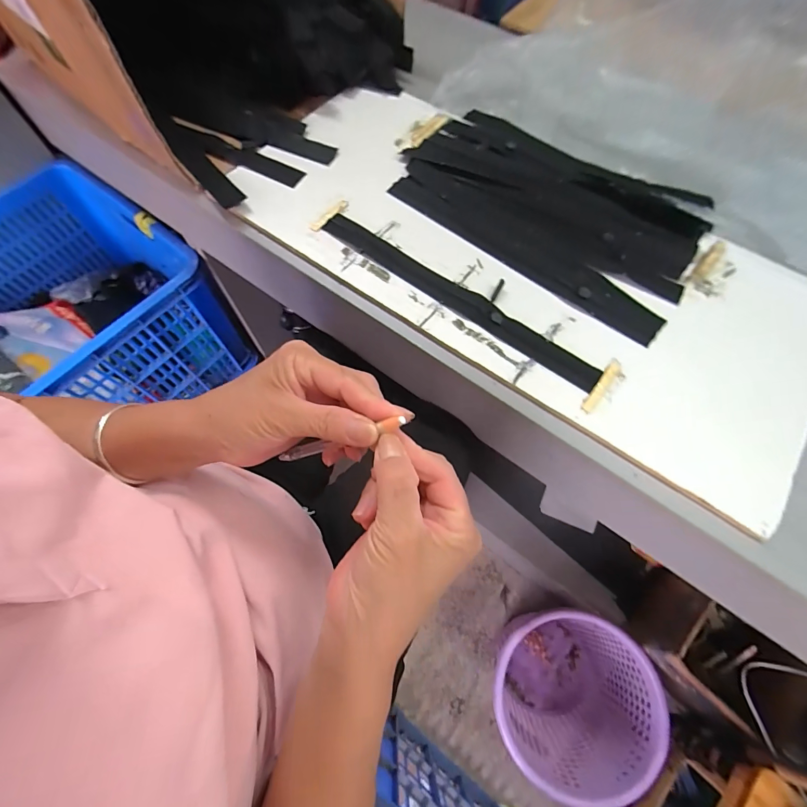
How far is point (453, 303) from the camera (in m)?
0.420
